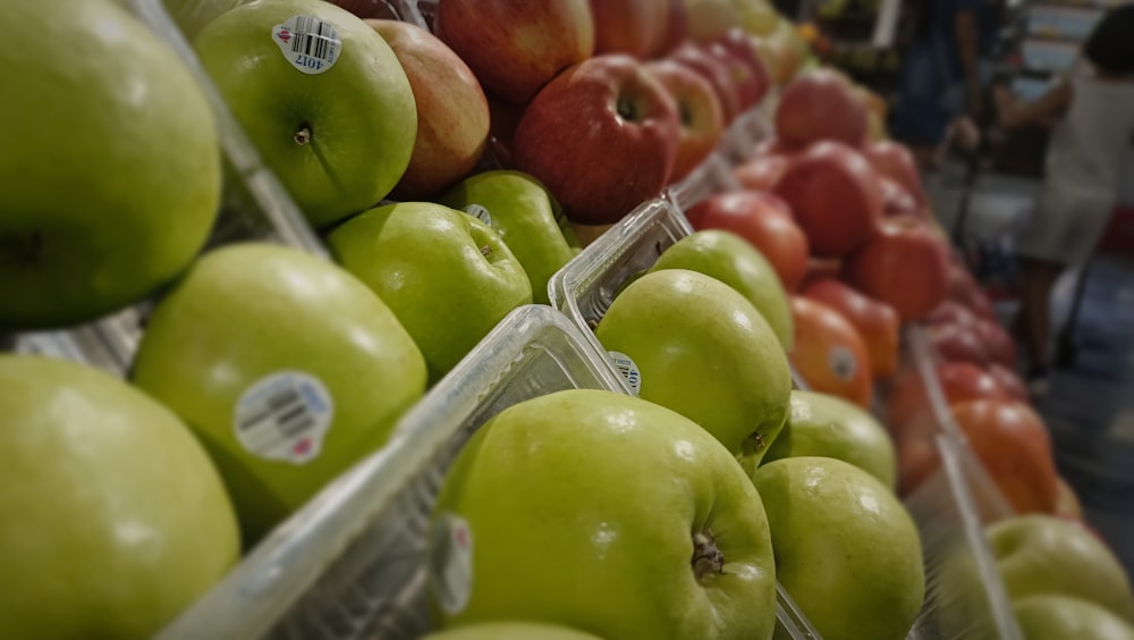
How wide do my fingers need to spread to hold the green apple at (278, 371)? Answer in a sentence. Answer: The green apple at (278, 371) has a width of 0.065 metres.
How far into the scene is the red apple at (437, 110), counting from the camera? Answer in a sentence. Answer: The camera is separated from the red apple at (437, 110) by 0.399 metres.
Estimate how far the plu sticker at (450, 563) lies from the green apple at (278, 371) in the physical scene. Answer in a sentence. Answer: In the real scene, the green apple at (278, 371) and the plu sticker at (450, 563) are separated by 0.069 metres, point to point.
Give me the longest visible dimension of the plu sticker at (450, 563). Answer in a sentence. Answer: Measured end to end, the plu sticker at (450, 563) is approximately 0.027 metres.
